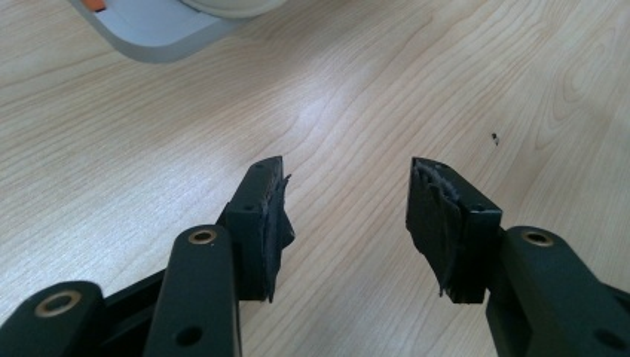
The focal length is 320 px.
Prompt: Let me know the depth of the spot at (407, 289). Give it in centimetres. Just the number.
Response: 16.6

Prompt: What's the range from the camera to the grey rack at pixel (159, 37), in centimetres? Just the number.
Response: 15.7

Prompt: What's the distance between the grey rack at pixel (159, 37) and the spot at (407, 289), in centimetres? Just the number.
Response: 17.8

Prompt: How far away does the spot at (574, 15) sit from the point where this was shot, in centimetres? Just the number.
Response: 34.2

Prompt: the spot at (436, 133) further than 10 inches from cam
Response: no

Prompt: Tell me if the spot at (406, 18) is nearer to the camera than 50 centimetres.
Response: yes

